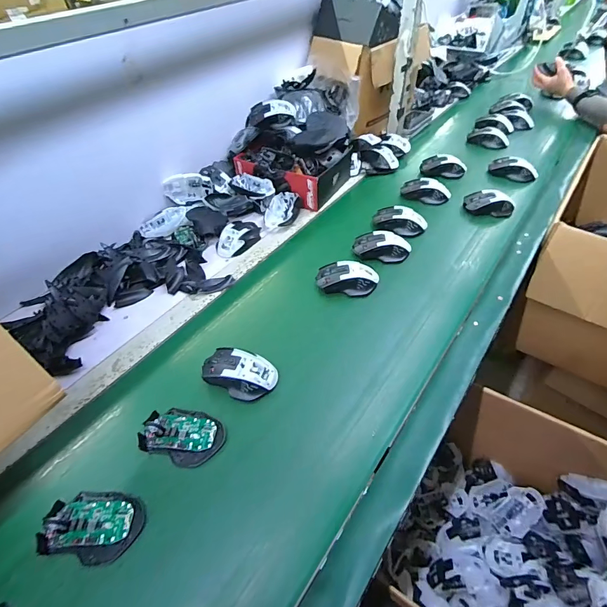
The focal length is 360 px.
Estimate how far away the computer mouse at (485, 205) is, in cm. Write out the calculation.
Edges: (463, 201), (514, 206)
Actual size ≈ 12.1 cm
Size in pixels = √((514 − 463)² + (206 − 201)²) = 51 px
Depth = focal length × actual size ÷ size in pixels = 360 × 12.1 ÷ 51 = 85.4 cm
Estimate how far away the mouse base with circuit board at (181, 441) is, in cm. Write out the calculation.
Edges: (137, 437), (226, 437)
Actual size ≈ 12.5 cm
Size in pixels = 226 − 137 = 89 px
Depth = focal length × actual size ÷ size in pixels = 360 × 12.5 ÷ 89 = 50.6 cm
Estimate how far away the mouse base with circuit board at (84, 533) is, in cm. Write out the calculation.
Edges: (36, 533), (141, 533)
Actual size ≈ 12.6 cm
Size in pixels = 141 − 36 = 105 px
Depth = focal length × actual size ÷ size in pixels = 360 × 12.6 ÷ 105 = 43.2 cm
